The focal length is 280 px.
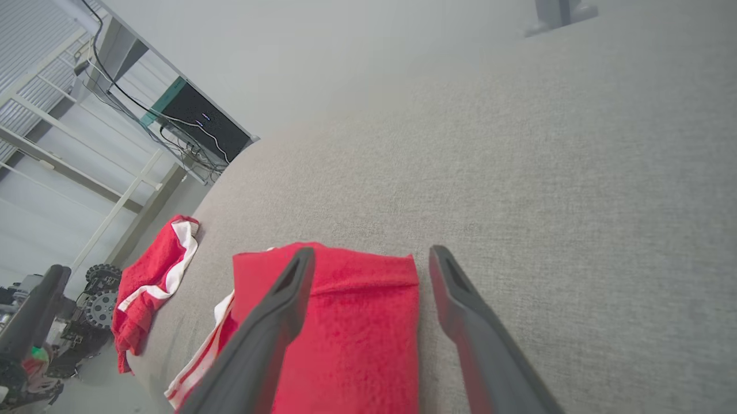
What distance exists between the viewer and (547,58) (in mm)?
251

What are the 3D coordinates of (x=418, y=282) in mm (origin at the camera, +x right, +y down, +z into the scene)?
(32, 46, 172)

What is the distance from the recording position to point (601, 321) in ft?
0.400

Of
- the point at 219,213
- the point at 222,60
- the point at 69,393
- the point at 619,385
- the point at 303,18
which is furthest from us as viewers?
the point at 69,393

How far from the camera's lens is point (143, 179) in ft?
7.101

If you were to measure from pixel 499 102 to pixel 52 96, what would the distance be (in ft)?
9.154

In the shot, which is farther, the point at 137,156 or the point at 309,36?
the point at 137,156

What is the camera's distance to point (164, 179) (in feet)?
7.408

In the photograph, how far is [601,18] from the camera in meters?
0.247

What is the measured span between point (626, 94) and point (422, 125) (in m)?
0.158

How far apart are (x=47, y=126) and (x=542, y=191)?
283.5cm

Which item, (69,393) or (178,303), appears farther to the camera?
(69,393)

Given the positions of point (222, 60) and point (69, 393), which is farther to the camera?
point (69, 393)

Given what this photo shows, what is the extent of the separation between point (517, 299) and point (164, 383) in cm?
39.0

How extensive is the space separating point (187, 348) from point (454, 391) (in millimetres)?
306

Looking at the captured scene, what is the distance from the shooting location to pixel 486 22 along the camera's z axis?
0.529 meters

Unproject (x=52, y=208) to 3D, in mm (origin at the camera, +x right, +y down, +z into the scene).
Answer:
(-2145, 11, 1844)

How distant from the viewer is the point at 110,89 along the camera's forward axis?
1.310 metres

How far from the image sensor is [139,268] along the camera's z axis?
1.474ft

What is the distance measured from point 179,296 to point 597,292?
0.466 m

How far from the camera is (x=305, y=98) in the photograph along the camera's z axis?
2.809 ft

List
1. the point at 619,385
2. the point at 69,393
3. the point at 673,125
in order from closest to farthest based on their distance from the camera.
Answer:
the point at 619,385, the point at 673,125, the point at 69,393

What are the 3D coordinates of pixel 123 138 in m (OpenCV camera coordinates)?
(-1.838, -0.517, 2.099)
